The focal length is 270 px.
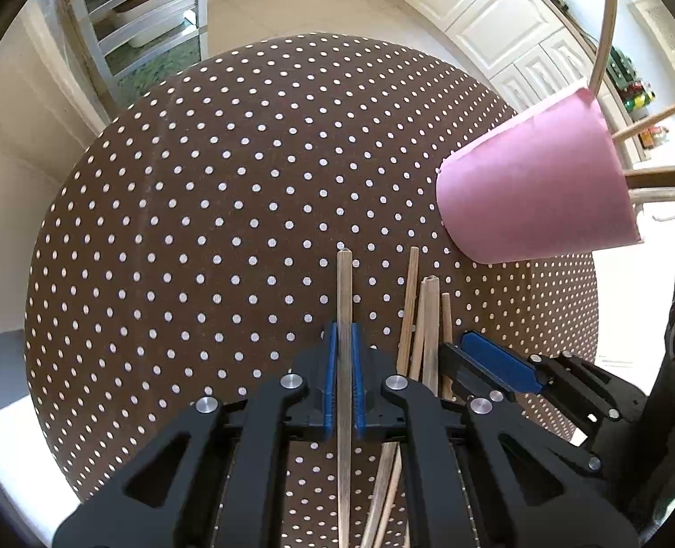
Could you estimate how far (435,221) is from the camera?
0.15m

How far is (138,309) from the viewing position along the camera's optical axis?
98 mm

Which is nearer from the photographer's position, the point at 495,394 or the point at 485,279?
the point at 495,394

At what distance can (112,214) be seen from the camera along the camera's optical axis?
0.10 metres

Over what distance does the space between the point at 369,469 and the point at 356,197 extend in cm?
15.3

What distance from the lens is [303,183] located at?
12.6 cm

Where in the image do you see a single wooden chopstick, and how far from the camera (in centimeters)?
(345, 289), 12.5 centimeters

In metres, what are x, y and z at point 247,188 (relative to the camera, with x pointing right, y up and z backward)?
(-0.042, 0.039, -0.117)

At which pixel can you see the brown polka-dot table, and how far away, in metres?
(209, 210), 0.111 metres

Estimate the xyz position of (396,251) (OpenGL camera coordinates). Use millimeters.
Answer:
(31, 12, -139)

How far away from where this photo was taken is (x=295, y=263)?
0.402ft

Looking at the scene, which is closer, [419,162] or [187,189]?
[187,189]

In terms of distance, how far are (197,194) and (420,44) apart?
64.40 inches

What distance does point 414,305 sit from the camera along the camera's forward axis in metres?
0.14

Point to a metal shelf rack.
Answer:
[138, 32]

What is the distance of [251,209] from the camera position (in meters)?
0.12

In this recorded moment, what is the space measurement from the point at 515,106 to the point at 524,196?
1700 millimetres

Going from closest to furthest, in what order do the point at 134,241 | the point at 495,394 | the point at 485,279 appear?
the point at 495,394 → the point at 134,241 → the point at 485,279

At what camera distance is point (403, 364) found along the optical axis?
0.444ft

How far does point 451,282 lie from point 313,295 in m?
0.08

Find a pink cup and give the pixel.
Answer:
[533, 187]
